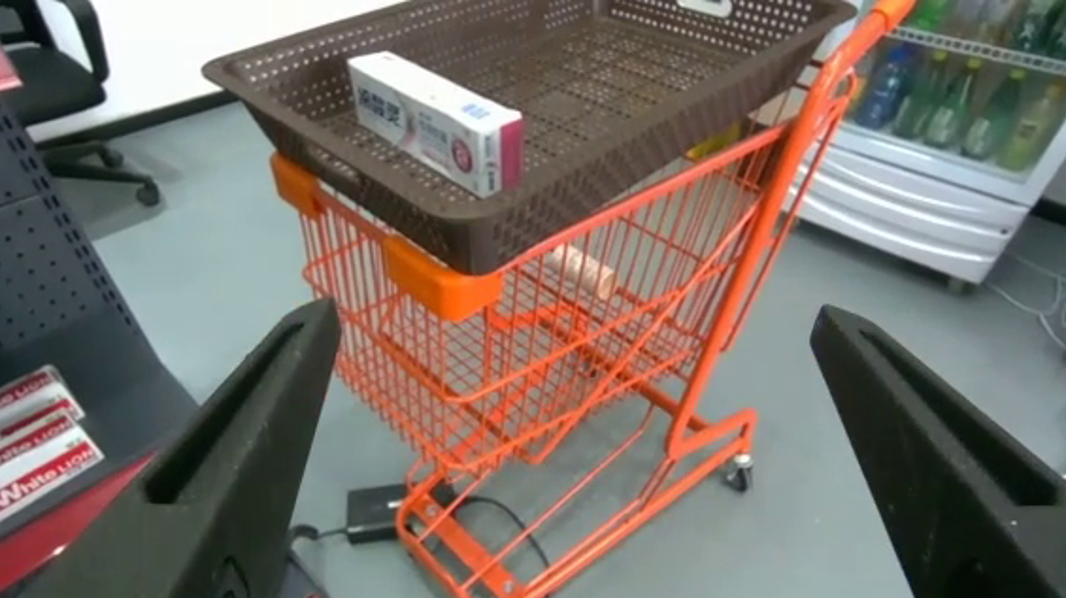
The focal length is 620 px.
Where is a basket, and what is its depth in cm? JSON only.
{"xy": [629, 76], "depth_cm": 63.1}
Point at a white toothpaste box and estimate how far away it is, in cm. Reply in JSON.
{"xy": [453, 129], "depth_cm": 45.3}
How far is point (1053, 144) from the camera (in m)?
1.367
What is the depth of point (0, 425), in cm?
61.0
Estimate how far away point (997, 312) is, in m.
1.659
